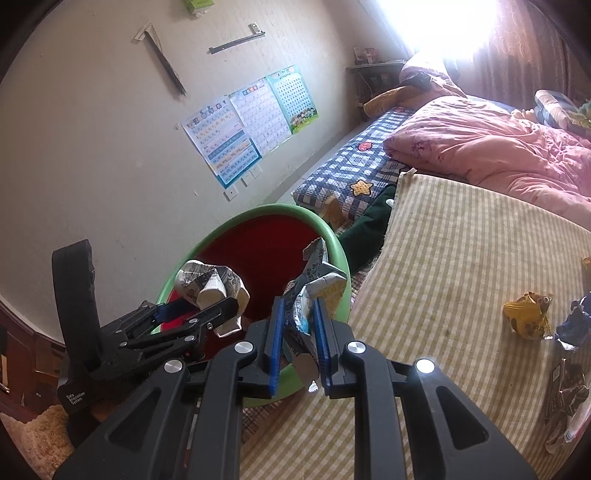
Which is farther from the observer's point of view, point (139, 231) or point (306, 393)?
point (139, 231)

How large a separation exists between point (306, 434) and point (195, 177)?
149.4 cm

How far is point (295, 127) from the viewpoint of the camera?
1759 mm

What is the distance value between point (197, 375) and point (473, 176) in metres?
0.89

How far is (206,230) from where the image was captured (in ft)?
4.99

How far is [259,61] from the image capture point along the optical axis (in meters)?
1.28

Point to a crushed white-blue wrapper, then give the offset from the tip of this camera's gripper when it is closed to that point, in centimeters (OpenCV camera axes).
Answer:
(314, 281), offset (0.9, -1.9, -0.9)

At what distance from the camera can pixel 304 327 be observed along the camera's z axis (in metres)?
0.10

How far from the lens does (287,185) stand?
1.93 metres

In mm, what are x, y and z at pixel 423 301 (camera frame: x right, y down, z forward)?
(124, 51, 193)

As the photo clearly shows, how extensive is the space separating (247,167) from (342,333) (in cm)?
167.6

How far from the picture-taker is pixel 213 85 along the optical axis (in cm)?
114.8

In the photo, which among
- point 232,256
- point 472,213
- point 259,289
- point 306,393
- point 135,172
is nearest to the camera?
point 306,393

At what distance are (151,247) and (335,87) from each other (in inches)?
88.17

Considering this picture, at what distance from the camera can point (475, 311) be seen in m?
0.16

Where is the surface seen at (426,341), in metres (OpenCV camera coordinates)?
(0.117, 0.083, 0.168)

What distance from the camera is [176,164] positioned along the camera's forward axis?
120.5 centimetres

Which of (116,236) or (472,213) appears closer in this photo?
(472,213)
